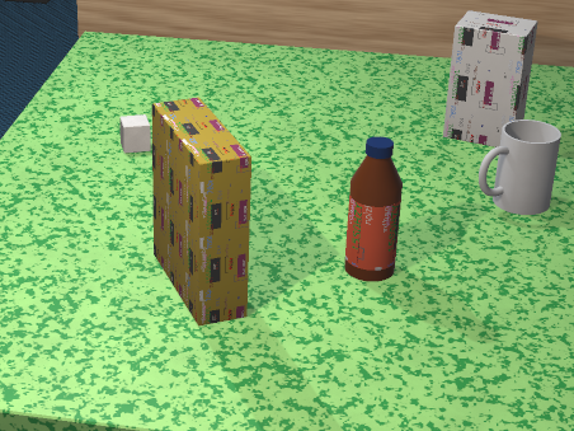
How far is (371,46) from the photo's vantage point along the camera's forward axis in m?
2.046

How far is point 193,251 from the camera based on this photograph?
4.260 feet

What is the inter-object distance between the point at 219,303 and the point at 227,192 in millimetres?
132

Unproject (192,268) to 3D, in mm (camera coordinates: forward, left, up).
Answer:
(1313, 100, -57)

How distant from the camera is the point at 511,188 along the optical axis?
1.567 metres

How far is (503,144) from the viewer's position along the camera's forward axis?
155.8cm

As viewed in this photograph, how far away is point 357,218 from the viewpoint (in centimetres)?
139.1

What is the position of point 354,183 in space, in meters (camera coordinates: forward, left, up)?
(1.381, -0.075, 0.035)

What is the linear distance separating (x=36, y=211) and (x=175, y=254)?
259mm

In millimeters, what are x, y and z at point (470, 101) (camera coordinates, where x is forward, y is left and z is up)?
(1731, -251, 157)

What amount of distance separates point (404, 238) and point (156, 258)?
30.2 cm

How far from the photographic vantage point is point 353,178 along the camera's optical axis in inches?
54.60

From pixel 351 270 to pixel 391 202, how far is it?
100 mm

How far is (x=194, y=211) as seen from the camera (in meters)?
1.273

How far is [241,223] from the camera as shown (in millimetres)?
1286

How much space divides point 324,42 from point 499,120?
16.79 inches

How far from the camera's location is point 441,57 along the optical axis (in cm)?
203.9
